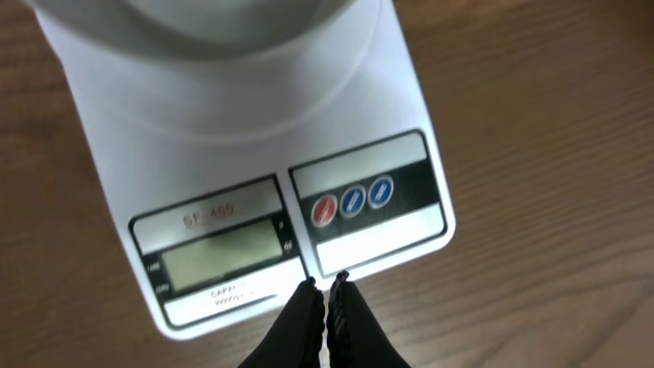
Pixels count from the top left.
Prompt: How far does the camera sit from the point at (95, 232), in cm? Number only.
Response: 16.4

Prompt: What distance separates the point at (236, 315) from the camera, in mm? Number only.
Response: 156

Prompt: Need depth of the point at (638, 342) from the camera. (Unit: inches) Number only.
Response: 7.8

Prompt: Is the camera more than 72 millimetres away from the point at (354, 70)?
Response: Yes.

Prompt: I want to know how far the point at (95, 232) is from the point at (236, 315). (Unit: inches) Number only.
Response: 3.2

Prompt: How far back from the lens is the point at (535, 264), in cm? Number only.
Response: 19.1

